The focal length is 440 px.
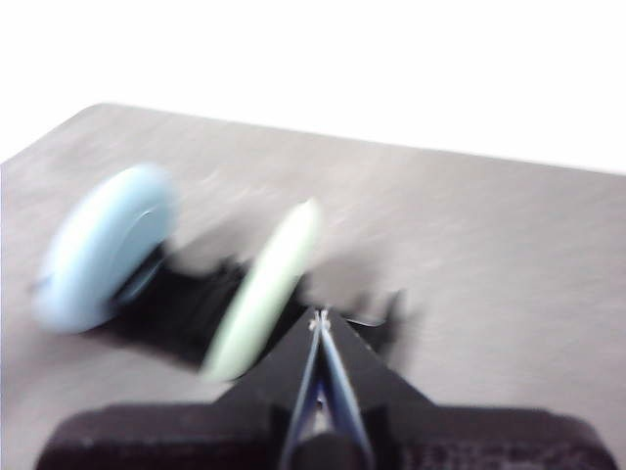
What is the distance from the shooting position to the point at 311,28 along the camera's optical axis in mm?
742

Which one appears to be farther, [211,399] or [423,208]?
[423,208]

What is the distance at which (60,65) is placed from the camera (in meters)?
1.010

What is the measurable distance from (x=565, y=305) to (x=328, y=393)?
511mm

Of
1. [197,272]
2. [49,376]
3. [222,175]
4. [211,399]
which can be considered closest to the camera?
[211,399]

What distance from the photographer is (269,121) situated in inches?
34.76

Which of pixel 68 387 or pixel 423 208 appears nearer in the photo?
pixel 68 387

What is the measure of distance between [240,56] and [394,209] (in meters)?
0.425

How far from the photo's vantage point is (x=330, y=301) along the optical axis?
561 millimetres

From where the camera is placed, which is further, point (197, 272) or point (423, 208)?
point (423, 208)

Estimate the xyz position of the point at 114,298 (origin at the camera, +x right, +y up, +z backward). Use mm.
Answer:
(-238, -75, -511)

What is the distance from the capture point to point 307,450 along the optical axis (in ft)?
0.280

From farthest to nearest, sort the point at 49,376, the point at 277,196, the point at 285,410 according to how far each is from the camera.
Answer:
1. the point at 277,196
2. the point at 49,376
3. the point at 285,410

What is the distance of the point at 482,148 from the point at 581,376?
42.3 centimetres

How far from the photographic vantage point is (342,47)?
74.3cm

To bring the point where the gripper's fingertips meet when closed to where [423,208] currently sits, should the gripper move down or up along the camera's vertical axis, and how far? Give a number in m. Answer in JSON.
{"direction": "up", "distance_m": 0.065}

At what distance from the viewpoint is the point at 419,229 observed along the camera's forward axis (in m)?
0.637

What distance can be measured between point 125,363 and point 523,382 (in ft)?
1.460

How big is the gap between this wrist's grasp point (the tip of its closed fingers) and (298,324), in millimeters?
19

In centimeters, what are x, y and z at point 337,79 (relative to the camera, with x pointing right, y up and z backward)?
(3.0, 27.4, -78.6)

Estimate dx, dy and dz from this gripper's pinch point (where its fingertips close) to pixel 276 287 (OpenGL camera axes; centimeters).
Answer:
(-3.8, -2.0, -24.0)

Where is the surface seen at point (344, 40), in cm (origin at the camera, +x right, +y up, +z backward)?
(4.0, 32.0, -73.4)

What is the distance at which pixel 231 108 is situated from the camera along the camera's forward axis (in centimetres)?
91.7

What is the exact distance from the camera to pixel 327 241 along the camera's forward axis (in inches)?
25.12

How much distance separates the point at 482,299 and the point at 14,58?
1.117 metres

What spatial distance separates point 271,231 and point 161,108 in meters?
0.486

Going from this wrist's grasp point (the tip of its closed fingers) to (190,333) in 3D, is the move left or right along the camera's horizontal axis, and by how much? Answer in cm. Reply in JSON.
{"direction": "left", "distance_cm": 13.6}
